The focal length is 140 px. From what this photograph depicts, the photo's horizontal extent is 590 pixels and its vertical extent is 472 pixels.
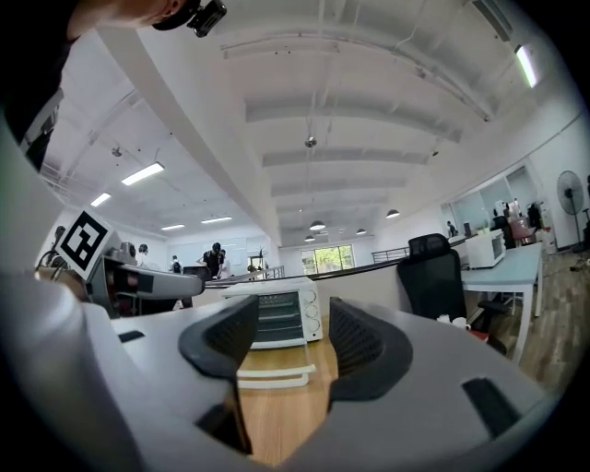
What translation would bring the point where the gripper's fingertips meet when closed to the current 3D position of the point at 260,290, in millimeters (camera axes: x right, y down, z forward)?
(-131, 194, 428)

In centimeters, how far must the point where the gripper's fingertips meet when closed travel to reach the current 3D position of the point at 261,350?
58.8

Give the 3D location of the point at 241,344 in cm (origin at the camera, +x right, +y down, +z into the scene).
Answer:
(-3.2, 7.0, 6.9)

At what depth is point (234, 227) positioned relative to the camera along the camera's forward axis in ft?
18.167

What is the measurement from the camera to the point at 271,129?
2459mm

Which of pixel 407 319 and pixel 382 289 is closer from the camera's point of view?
pixel 407 319

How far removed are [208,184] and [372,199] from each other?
6.143 metres

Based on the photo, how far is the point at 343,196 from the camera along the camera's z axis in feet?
16.811

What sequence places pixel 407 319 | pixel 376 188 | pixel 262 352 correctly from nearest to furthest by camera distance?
pixel 407 319 < pixel 262 352 < pixel 376 188

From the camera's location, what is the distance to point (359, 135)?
2.749 m

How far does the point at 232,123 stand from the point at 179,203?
4.068 metres

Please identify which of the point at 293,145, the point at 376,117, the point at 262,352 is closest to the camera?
the point at 262,352

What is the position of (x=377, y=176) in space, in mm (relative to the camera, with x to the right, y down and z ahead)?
(2897, -1878, 4233)

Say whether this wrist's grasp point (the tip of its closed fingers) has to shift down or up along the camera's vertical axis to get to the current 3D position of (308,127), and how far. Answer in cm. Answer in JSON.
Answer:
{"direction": "up", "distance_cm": 219.1}

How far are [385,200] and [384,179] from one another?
1.288 metres

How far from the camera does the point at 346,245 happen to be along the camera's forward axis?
5.877m

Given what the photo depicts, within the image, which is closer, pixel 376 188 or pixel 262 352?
pixel 262 352

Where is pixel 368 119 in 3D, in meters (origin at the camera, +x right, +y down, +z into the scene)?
(1.490, -2.234, 2.152)

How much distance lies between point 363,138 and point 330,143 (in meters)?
0.847

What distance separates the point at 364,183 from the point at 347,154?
63.23 inches

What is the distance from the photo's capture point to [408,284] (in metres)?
0.759

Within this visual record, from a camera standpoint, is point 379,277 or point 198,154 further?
point 198,154

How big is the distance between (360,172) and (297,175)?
206.5 centimetres

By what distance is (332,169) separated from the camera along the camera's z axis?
381.9cm

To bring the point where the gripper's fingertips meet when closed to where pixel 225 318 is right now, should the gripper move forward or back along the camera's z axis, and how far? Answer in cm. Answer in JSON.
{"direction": "back", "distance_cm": 4.9}

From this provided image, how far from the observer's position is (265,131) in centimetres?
248.1

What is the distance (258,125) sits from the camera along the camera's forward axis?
90.83 inches
